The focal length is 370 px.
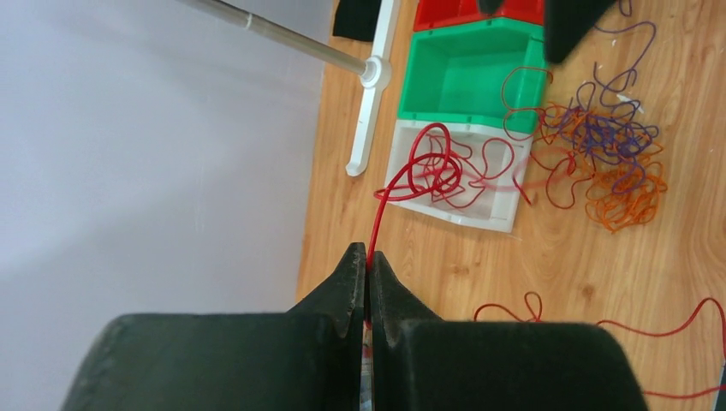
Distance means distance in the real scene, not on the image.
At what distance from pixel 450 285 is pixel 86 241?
573mm

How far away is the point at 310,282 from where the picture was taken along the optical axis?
2.672ft

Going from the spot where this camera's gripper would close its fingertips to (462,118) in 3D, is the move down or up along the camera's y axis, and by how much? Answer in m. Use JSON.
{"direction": "up", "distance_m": 0.128}

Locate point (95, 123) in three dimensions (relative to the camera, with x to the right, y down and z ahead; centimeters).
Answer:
(-42.2, -13.2, 56.2)

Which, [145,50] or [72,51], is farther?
[145,50]

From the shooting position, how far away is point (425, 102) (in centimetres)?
54.8

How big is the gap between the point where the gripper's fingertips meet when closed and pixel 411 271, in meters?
0.465

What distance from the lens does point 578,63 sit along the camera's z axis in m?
0.426

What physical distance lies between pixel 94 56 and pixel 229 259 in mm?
404

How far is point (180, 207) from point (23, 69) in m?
0.281

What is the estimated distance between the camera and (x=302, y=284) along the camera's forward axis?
2.748 ft

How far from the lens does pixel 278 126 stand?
76.3 centimetres

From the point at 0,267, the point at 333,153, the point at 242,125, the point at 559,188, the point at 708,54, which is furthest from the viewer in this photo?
the point at 333,153

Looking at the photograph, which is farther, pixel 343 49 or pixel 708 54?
pixel 343 49

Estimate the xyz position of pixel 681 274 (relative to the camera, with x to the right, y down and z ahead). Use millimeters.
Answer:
(300, 63, 351)

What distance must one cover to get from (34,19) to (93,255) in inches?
13.62

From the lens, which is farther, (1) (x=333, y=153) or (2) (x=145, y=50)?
(1) (x=333, y=153)

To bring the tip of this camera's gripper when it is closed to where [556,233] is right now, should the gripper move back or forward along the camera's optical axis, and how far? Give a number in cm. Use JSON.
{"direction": "forward", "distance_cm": 28.9}

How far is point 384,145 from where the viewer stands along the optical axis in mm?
659

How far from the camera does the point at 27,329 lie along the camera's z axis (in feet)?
1.805

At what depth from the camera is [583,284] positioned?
16.29 inches

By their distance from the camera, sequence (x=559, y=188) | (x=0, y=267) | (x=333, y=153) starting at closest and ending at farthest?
(x=559, y=188) → (x=0, y=267) → (x=333, y=153)

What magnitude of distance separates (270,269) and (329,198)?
0.204 m

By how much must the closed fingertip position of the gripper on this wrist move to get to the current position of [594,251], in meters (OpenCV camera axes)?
(0.250, 0.028, 0.257)

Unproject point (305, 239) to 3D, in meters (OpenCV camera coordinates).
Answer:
(-0.146, 0.068, 0.837)

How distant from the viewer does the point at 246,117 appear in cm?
71.6

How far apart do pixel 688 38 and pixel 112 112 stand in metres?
0.747
